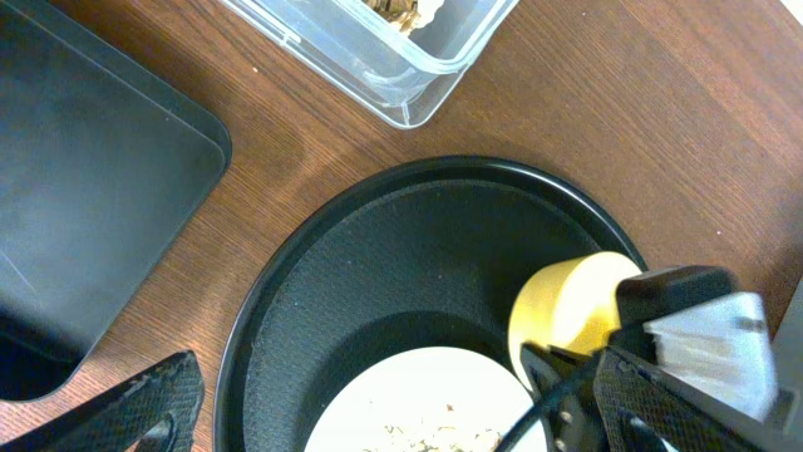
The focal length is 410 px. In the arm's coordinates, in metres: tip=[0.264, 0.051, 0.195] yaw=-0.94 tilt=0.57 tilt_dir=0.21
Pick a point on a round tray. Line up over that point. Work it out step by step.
Round tray: pixel (394, 278)
Where the gripper would land: (328, 289)
Offset right in the image ≈ 0.049 m
Offset up in the image ≈ 0.008 m
Image right, in the arm's axes = (cos(yaw), sin(yaw)) = (cos(-0.94), sin(-0.94)) = (0.590, -0.808)
Image up, in the arm's axes = (-sin(yaw), cos(yaw)) = (0.808, 0.590)
Move = offset right × image right + offset up × image up = 0.049 × (0.590, -0.808) + 0.008 × (0.808, 0.590) = (0.035, -0.035) m
Target = tip + move = (0.264, 0.051) + (0.035, -0.035) = (0.299, 0.016) m
Length of the move = √(0.035² + (-0.035)²) = 0.049 m
Lined up before moving (within 0.02 m)? 0.049 ≥ 0.02, so no
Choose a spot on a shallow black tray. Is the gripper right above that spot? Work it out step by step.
Shallow black tray: pixel (116, 150)
Where the gripper would land: (328, 289)
Offset right in the image ≈ -0.138 m
Offset up in the image ≈ 0.091 m
Image right, in the arm's axes = (cos(yaw), sin(yaw)) = (cos(-0.94), sin(-0.94)) = (0.590, -0.808)
Image up, in the arm's axes = (-sin(yaw), cos(yaw)) = (0.808, 0.590)
Move = offset right × image right + offset up × image up = -0.138 × (0.590, -0.808) + 0.091 × (0.808, 0.590) = (-0.008, 0.165) m
Target = tip + move = (0.264, 0.051) + (-0.008, 0.165) = (0.256, 0.216) m
Length of the move = √((-0.008)² + 0.165²) = 0.165 m
Lined up (within 0.02 m)? 0.165 ≥ 0.02, so no
